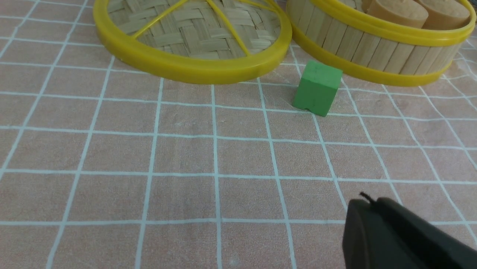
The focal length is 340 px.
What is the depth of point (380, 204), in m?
0.108
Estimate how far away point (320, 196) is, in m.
0.258
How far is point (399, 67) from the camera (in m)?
0.360
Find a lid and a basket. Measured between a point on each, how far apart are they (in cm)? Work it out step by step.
Lid: pixel (190, 45), depth ≈ 36.1 cm
Basket: pixel (376, 45), depth ≈ 34.7 cm
Difference in the image plane ≈ 19.4 cm
Depth difference = 36.1 - 34.7 = 1.4 cm
Total distance = sqrt(difference in the image plane^2 + depth difference^2) = sqrt(19.4^2 + 1.4^2) = 19.5 cm
